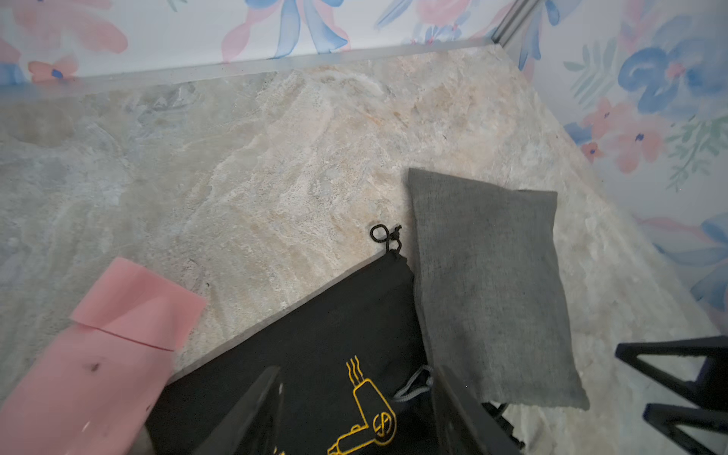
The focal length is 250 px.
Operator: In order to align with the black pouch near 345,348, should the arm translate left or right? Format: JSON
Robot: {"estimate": "left"}
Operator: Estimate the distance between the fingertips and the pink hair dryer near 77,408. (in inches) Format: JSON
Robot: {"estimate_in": 6.1}
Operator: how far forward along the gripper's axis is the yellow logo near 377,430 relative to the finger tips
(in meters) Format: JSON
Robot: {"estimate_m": 0.061}
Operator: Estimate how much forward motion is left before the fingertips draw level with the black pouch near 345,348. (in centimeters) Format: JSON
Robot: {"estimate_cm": 10.2}
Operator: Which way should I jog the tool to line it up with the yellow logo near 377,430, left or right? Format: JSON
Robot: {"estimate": "right"}
